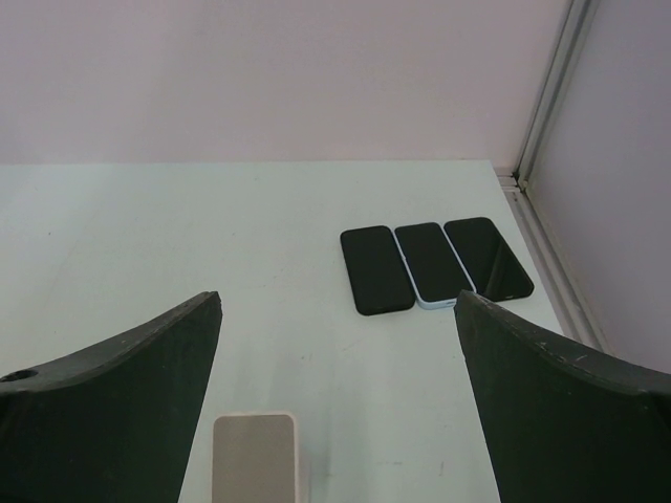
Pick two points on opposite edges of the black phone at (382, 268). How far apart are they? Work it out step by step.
True size ≈ 7.4 cm
Opposite edges: (349, 276), (402, 264)
Size in pixels = √((402 - 349)² + (276 - 264)²) = 54 px
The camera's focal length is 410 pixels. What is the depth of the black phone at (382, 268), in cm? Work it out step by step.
Depth = focal length · true size / size in pixels = 410 · 7.4 / 54 = 56.2 cm
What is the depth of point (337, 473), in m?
0.38
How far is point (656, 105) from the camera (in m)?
0.44
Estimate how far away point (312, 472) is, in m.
0.38
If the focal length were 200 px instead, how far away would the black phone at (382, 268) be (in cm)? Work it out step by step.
Depth = focal length · true size / size in pixels = 200 · 7.4 / 54 = 27.4 cm
